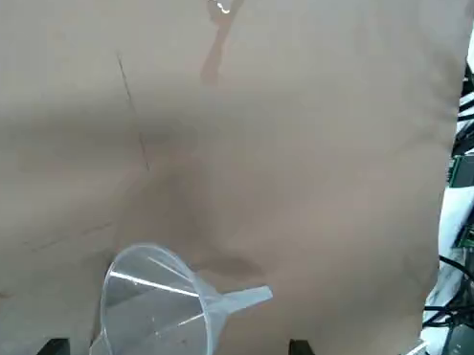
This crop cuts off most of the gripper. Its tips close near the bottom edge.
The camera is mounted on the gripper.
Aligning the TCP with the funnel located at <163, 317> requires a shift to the left.
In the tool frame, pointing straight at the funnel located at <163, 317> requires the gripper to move down.
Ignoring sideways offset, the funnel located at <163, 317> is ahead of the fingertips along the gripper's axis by 9.7 centimetres.
